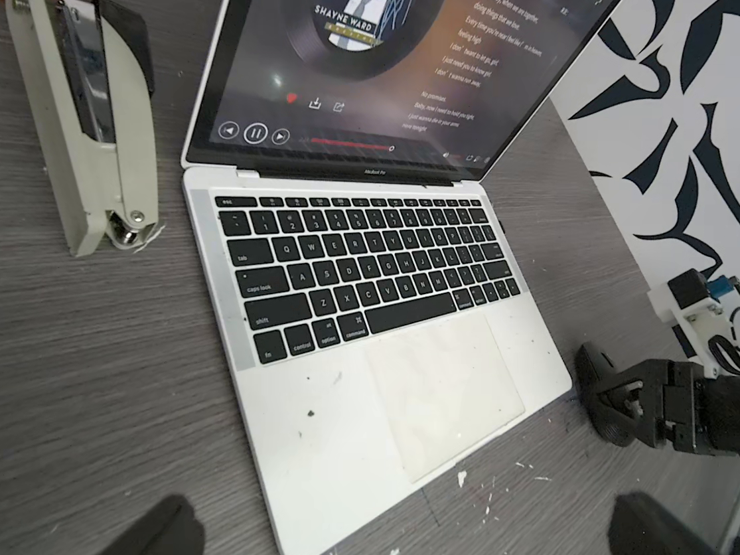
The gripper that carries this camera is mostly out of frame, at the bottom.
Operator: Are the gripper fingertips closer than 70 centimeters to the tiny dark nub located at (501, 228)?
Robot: Yes.
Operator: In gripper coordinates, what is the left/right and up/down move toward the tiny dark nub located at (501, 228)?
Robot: 11.1 centimeters to the right, then 8.9 centimeters down.
